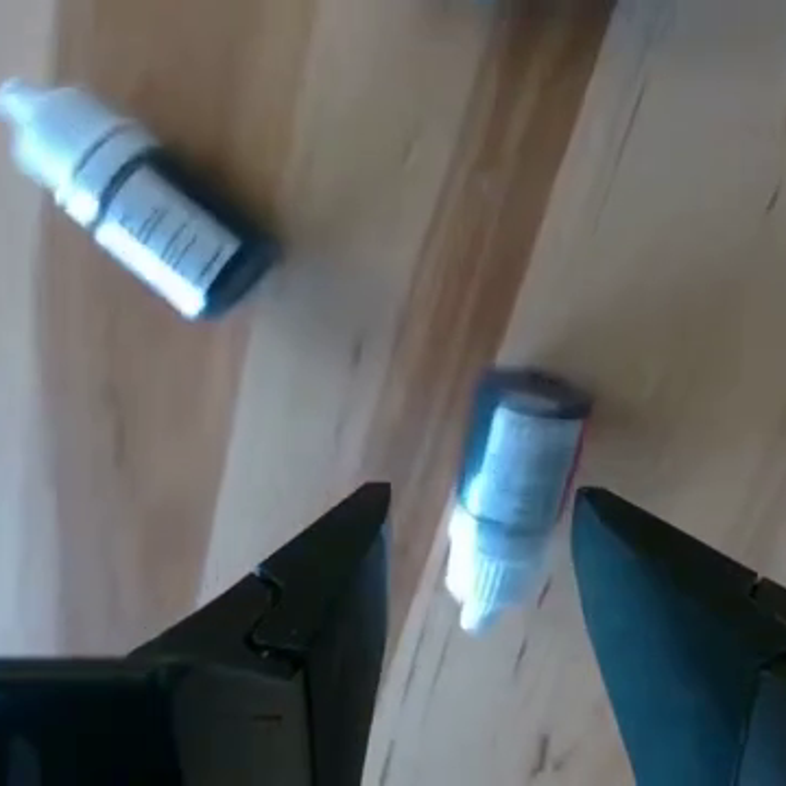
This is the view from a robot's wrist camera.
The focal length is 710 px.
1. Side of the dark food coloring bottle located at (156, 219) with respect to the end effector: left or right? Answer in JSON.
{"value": "left"}
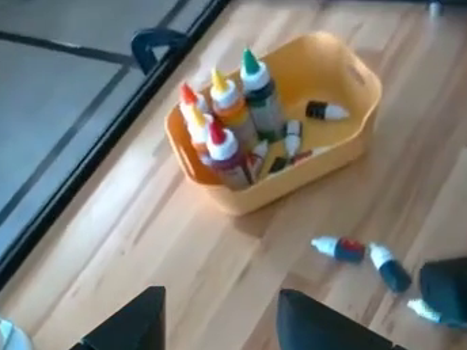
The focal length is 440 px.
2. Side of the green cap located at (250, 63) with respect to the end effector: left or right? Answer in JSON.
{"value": "right"}
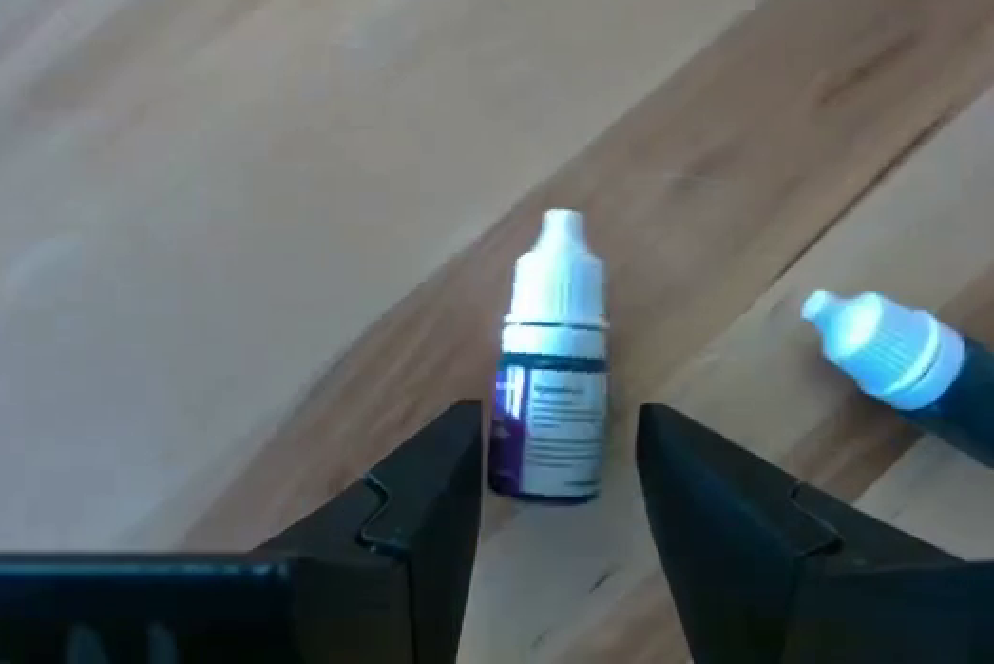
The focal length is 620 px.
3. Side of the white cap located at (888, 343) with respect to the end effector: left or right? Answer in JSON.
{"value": "right"}
